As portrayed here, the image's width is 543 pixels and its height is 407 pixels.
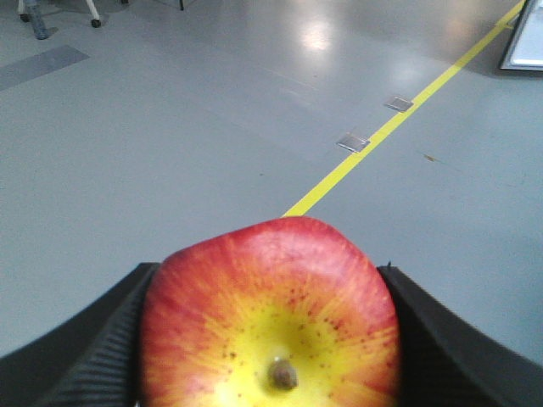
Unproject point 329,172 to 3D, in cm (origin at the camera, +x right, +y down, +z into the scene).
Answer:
(25.0, -7.2, 174.8)

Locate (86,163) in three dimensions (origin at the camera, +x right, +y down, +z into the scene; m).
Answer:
(-0.759, -0.111, 1.748)

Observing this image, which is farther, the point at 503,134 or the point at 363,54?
the point at 363,54

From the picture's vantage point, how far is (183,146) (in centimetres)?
185.2

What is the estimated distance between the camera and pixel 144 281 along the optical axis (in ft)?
0.340

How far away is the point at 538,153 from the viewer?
6.159ft

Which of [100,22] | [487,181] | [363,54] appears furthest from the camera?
[100,22]

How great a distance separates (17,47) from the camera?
248.5 centimetres

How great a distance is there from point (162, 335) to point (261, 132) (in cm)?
187.4

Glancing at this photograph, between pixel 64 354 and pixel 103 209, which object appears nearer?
pixel 64 354

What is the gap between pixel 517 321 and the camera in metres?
1.256

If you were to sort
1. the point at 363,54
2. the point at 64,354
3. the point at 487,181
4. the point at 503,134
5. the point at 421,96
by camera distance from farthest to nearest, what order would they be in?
the point at 363,54 > the point at 421,96 > the point at 503,134 > the point at 487,181 > the point at 64,354

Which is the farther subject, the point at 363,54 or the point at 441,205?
the point at 363,54

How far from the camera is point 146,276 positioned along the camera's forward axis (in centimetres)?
10.5

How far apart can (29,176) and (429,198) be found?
1.584m

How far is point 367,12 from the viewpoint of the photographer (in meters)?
3.108

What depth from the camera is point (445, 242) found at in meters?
1.481

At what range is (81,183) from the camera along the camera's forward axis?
1.658 meters

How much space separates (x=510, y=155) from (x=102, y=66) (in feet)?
6.974

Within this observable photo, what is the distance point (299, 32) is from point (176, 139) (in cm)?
136.8

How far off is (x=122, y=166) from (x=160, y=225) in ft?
1.289

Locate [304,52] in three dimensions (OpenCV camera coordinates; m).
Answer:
(0.210, -0.841, 2.572)

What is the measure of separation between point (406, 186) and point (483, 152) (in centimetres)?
46.8
